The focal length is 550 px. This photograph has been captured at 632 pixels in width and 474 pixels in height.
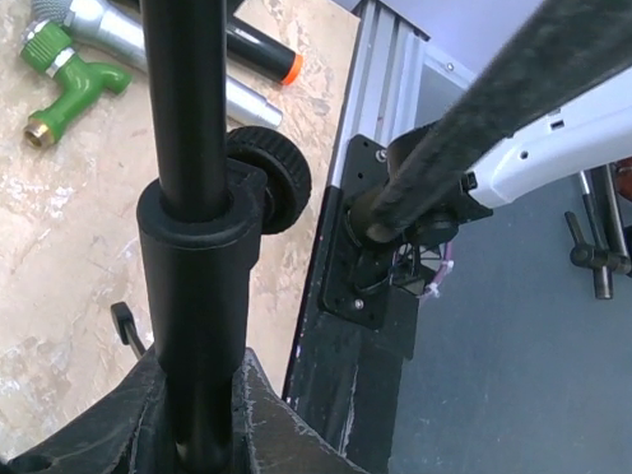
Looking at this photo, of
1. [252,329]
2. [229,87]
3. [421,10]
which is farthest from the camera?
[421,10]

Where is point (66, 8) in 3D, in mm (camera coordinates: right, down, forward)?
(-196, -180, 414)

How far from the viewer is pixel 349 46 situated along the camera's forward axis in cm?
65.2

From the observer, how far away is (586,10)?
7.6 cm

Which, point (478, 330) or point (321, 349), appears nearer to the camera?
point (321, 349)

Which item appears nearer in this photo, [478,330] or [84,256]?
[84,256]

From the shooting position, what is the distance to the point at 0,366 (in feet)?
1.125

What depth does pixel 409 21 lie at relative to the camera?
2.320 feet

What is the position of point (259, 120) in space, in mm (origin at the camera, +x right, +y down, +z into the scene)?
(-55, -108, 515)

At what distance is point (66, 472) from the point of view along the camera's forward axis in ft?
0.206

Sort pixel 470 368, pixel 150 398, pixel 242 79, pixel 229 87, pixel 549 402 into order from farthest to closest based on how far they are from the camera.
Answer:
pixel 549 402 → pixel 470 368 → pixel 242 79 → pixel 229 87 → pixel 150 398

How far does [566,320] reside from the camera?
701 millimetres

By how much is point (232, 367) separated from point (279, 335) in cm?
37.5

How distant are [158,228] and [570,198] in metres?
0.794

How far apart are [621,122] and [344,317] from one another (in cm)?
25.9

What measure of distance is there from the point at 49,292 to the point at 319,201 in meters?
0.275

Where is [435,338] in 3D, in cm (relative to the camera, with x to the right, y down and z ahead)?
(11.8, 10.3, 57.2)

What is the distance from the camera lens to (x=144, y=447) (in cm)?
7.8

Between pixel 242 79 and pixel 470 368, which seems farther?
pixel 470 368

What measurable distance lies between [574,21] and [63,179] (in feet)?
1.330

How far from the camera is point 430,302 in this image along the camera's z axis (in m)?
0.584

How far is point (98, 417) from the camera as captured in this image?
87mm
